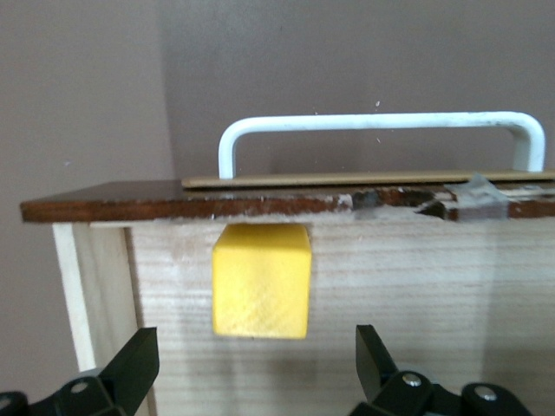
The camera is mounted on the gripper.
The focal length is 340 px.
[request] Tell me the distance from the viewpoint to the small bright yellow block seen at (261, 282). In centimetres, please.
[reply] Its depth is about 16.0cm.
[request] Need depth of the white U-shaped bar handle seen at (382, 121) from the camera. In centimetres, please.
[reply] Maybe 16.2cm.
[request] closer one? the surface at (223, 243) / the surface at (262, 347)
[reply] Going with the surface at (223, 243).
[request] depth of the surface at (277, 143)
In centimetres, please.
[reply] Maybe 30.1cm.
